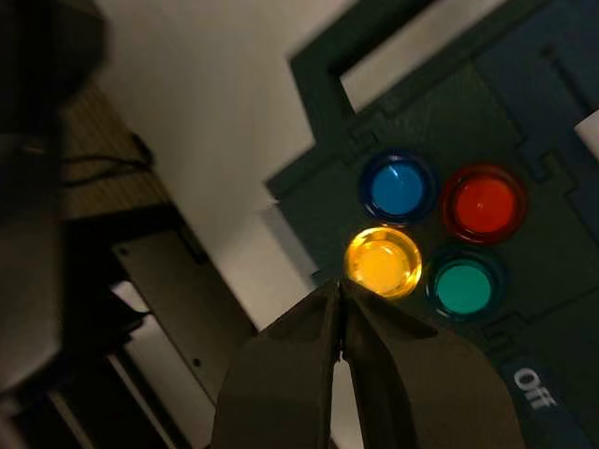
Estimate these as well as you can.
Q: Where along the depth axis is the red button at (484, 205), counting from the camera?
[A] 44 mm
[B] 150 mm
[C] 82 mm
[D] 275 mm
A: B
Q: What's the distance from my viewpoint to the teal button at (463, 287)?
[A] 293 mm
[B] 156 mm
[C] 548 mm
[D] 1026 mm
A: B
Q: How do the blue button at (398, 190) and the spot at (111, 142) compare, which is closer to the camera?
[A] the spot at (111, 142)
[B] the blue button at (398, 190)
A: B
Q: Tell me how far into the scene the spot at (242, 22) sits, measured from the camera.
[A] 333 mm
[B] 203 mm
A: B
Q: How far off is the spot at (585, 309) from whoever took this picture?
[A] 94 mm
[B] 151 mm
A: B
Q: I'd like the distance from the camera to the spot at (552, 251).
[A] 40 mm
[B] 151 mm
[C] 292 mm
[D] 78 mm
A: B
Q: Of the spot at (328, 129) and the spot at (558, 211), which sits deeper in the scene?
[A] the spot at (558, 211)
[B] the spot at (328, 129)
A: B
